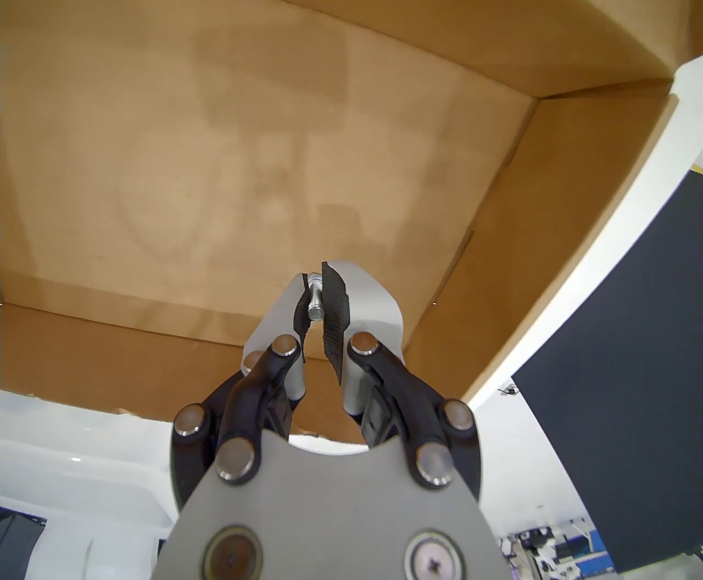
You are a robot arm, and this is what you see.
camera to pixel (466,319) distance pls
14.8cm
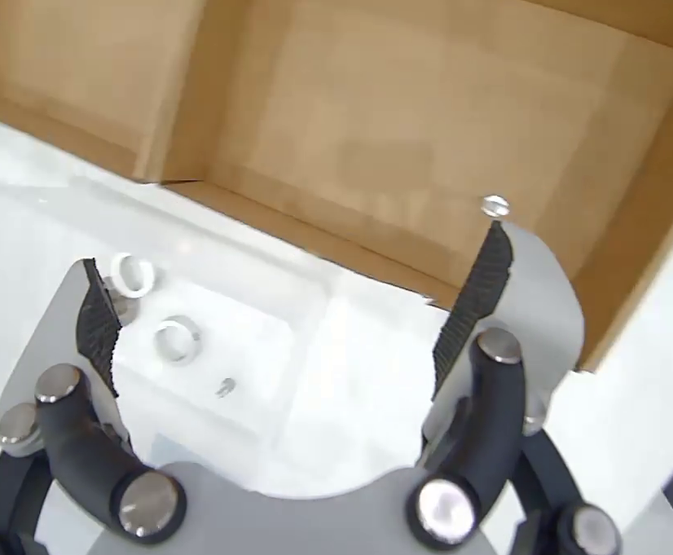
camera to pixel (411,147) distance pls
29.5cm
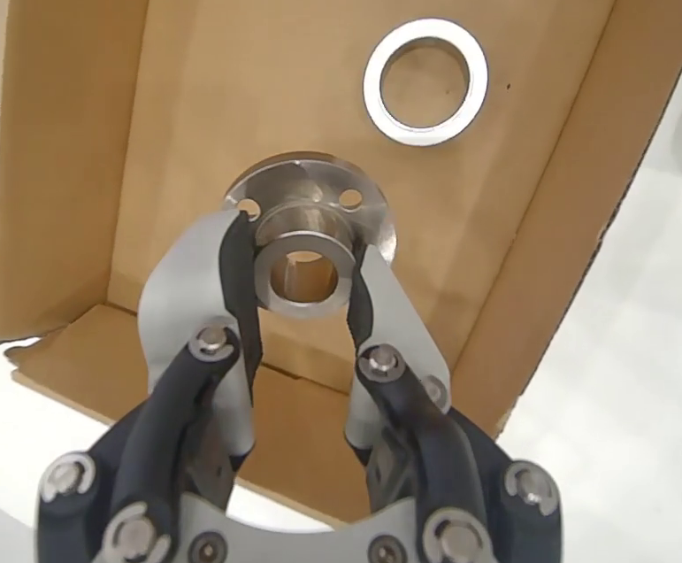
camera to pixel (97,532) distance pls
6.4cm
